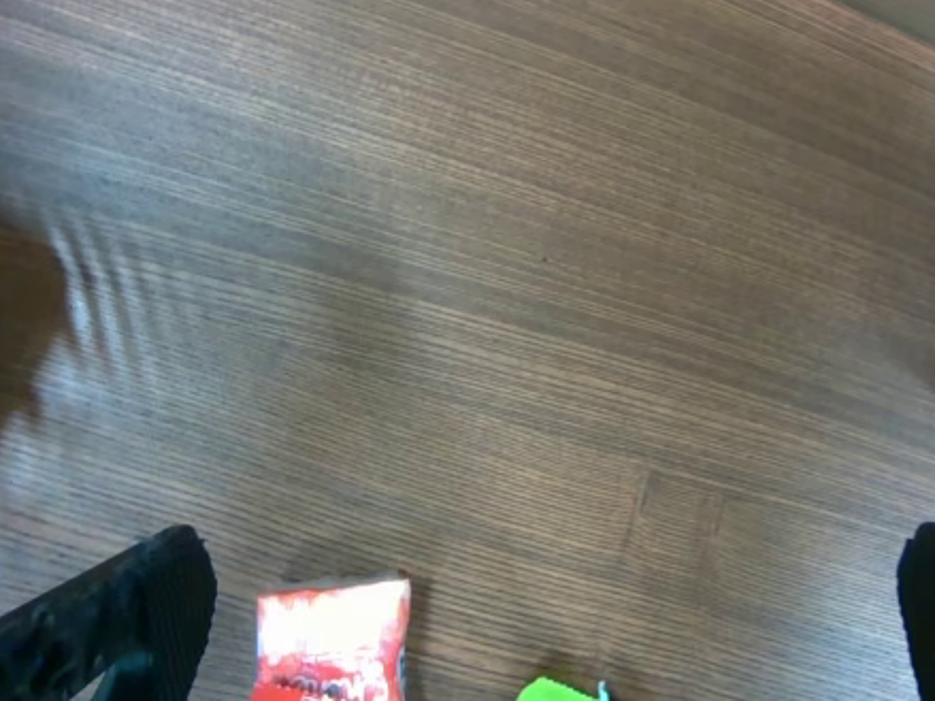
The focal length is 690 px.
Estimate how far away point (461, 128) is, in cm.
32.4
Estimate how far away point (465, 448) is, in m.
0.29
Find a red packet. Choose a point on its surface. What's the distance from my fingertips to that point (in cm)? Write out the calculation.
Where the fingertips would meet: at (552, 563), depth ≈ 9.5 cm
Red packet: at (333, 627), depth ≈ 23.6 cm
Ahead = object depth - fingertip depth = 23.6 - 9.5 = 14.1 cm
Right of the fingertips ≈ -7.7 cm
Down from the fingertips ≈ 7.2 cm
Straight-line distance = sqrt(ahead^2 + right^2 + down^2) = sqrt(14.1^2 + (-7.7)^2 + 7.2^2) = 17.6 cm
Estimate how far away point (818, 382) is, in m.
0.34
